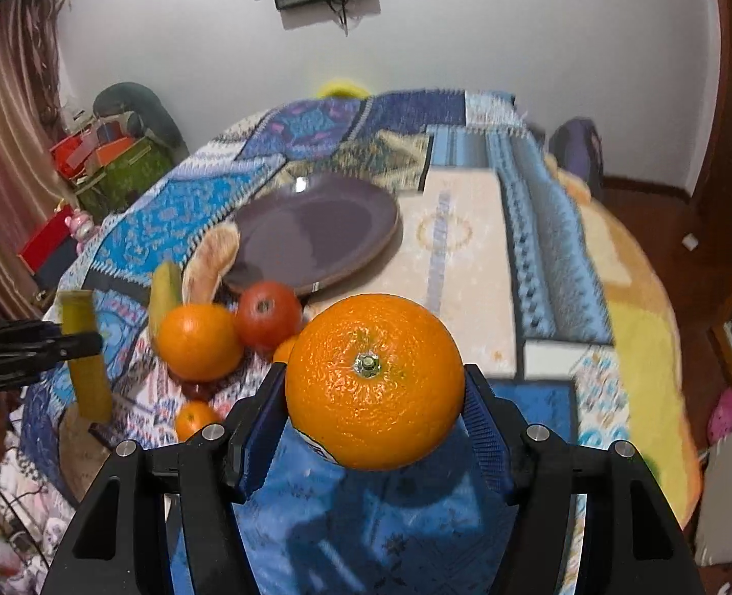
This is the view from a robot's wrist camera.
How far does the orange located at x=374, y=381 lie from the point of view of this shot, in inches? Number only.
3.5
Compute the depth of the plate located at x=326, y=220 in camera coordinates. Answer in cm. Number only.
32.5
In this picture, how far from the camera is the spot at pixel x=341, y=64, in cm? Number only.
108.1
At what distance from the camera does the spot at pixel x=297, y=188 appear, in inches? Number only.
14.3
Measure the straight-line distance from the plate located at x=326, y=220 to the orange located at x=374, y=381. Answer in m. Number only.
0.261
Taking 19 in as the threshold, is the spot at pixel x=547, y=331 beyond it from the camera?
No
